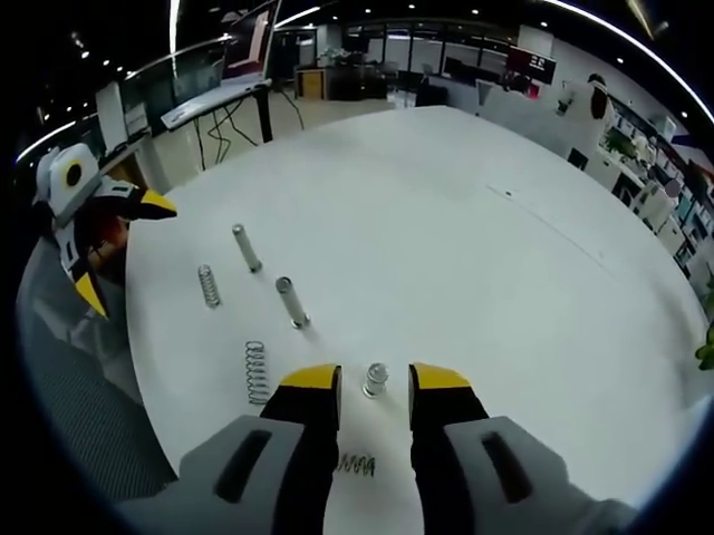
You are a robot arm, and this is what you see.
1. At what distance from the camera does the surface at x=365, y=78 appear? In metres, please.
Approximately 3.306m.
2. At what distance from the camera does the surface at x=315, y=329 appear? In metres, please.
Approximately 0.196m.
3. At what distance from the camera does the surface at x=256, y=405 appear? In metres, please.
Approximately 0.148m.
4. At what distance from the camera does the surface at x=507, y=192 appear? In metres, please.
Approximately 0.370m.
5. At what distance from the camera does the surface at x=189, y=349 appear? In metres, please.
Approximately 0.171m.
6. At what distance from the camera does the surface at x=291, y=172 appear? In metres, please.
Approximately 0.385m.
